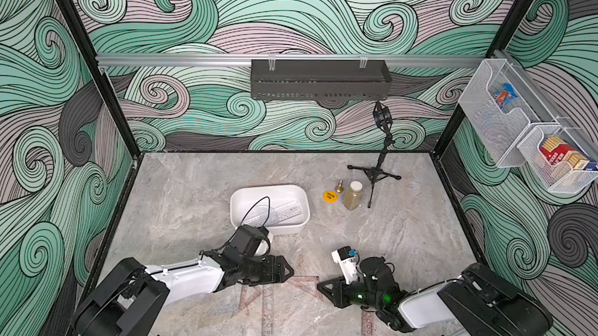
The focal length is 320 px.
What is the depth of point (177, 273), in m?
0.53
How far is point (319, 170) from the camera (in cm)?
118.6
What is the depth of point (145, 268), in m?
0.50
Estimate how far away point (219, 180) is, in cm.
114.9
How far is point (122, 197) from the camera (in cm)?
116.0
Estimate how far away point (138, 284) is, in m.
0.50
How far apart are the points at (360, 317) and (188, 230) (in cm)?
57.3
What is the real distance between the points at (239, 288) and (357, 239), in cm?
38.9
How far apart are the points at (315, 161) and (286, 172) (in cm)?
12.9
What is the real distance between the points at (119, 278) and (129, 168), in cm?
85.9
